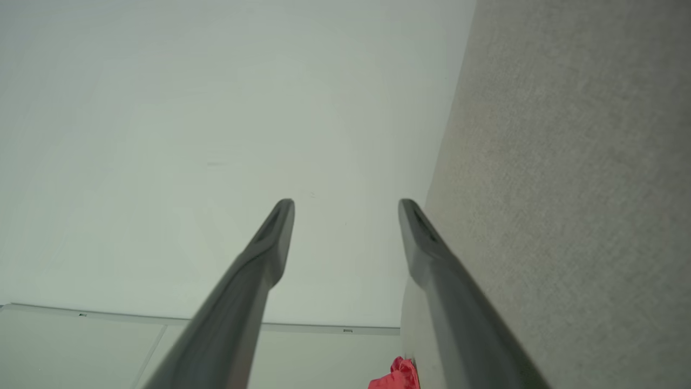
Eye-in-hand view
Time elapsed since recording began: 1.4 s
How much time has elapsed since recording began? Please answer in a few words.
1.4 s
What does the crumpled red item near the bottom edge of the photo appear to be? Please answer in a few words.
A piece of cloth
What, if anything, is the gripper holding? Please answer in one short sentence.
The gripper is not holding anything.
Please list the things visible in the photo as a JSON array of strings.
["two gripper fingers", "crumpled red item", "large white panel", "grey textured surface"]
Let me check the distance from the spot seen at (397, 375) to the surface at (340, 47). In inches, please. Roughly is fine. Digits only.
25
